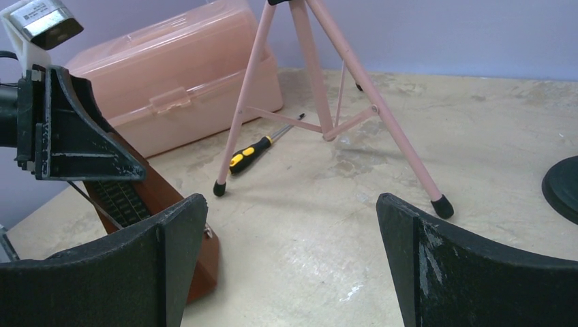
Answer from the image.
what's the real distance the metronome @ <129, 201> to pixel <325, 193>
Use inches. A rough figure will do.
10 inches

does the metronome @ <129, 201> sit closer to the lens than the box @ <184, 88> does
yes

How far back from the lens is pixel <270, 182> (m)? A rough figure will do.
0.49 metres

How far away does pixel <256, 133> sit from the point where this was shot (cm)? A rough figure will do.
61 centimetres

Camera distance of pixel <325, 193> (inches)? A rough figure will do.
17 inches

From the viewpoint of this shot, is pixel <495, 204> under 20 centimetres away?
no

